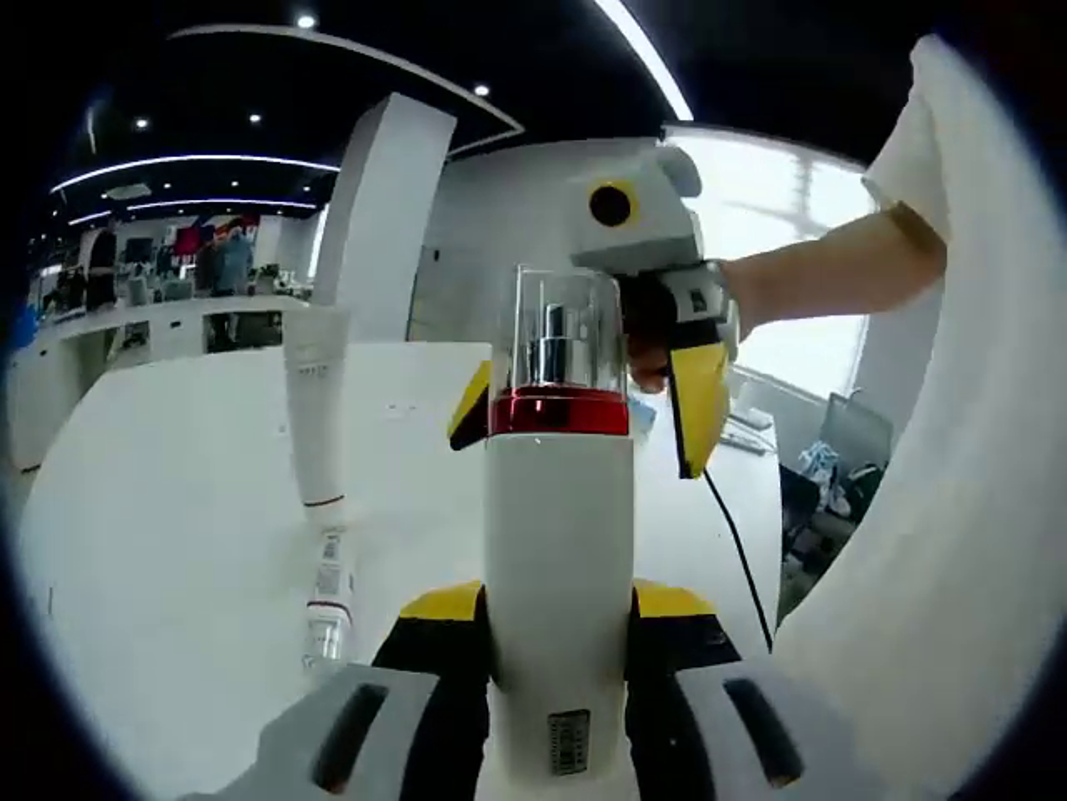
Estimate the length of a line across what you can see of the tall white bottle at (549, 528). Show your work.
True size: about 3.5 cm
Edges: (487, 528), (632, 528)
Size in pixels = 632 - 487 = 145 px
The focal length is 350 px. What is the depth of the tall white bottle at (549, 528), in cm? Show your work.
Depth = focal length * true size / size in pixels = 350 * 3.5 / 145 = 8.4 cm
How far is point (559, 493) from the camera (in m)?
0.077
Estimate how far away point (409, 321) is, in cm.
327.9
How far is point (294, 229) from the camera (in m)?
4.104
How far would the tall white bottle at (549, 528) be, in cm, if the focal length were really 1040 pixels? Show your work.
Depth = focal length * true size / size in pixels = 1040 * 3.5 / 145 = 25.1 cm
